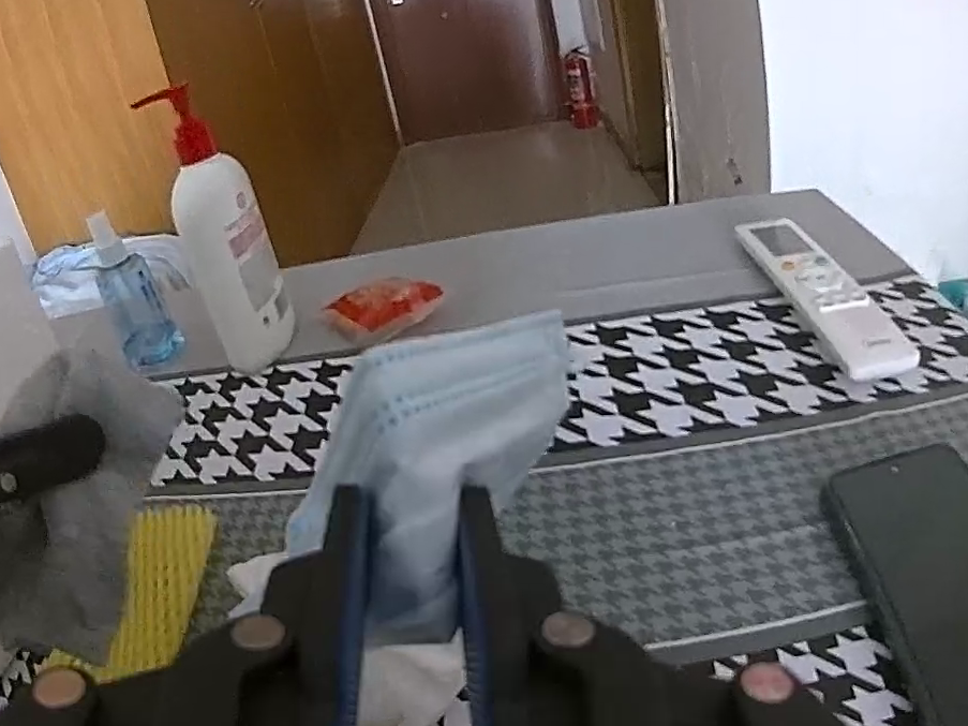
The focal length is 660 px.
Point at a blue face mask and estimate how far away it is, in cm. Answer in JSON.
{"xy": [451, 420], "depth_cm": 11.2}
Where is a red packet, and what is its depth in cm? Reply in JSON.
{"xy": [381, 302], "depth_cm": 43.9}
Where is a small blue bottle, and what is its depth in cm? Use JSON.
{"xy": [134, 302], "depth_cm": 46.9}
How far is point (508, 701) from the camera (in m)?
0.065
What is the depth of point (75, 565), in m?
0.175
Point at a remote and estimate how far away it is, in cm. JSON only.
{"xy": [827, 292], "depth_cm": 33.3}
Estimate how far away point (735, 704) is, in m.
0.059
